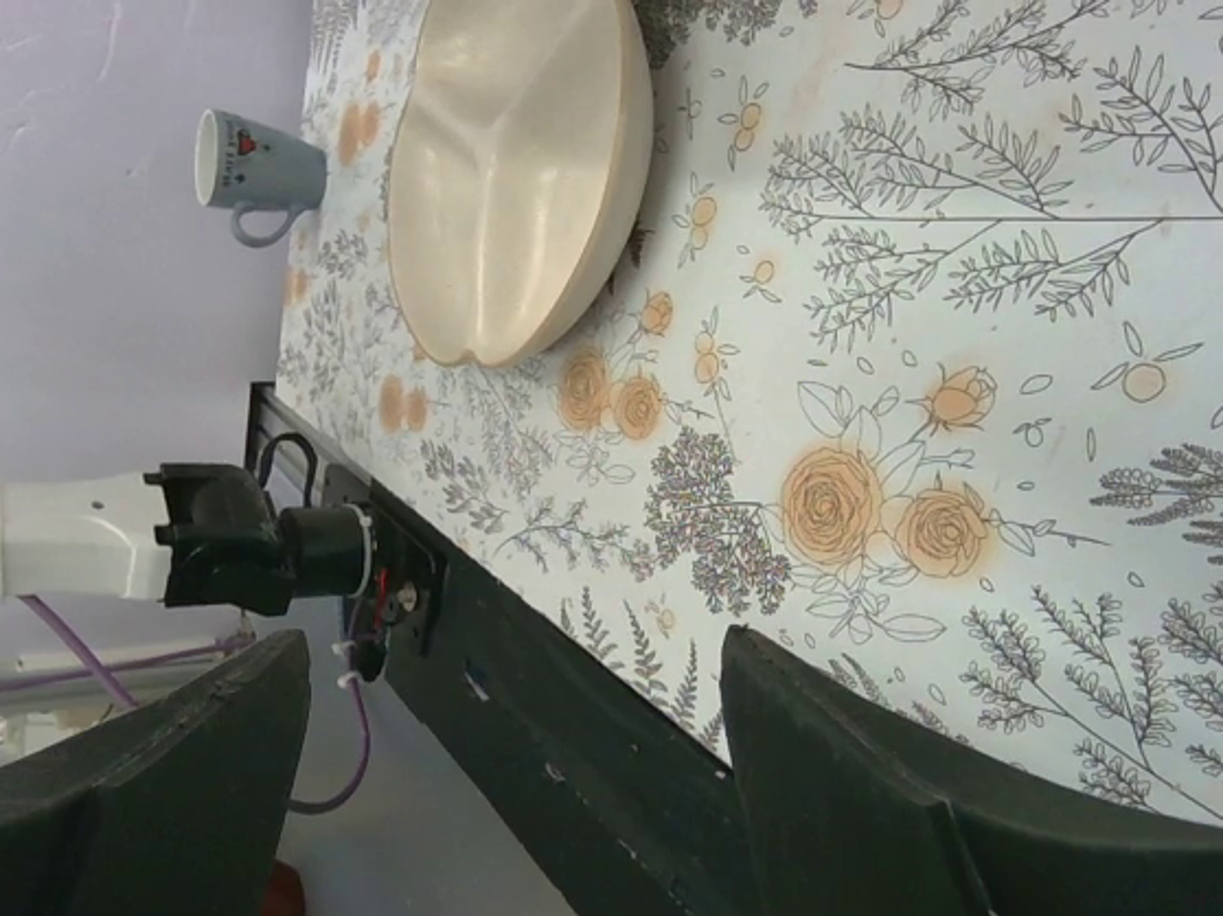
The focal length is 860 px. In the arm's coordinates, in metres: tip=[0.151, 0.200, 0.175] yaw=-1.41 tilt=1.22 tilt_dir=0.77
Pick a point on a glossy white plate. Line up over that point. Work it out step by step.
Glossy white plate: pixel (518, 169)
Spot straight below the gripper: (1019, 606)
Gap right in the image ≈ -0.207 m
Gap up in the image ≈ 0.188 m
Image right, in the arm's axes = (cos(yaw), sin(yaw)) = (cos(-1.41), sin(-1.41)) = (0.160, -0.987)
Image up, in the arm's axes = (-sin(yaw), cos(yaw)) = (0.987, 0.160)
Move = gap right × image right + gap up × image up = -0.207 × (0.160, -0.987) + 0.188 × (0.987, 0.160) = (0.152, 0.234) m
Target = tip + move = (0.151, 0.200) + (0.152, 0.234) = (0.303, 0.434) m
Length of the move = √(0.152² + 0.234²) = 0.279 m
Lined up already (within 0.02 m)? 0.279 ≥ 0.02, so no
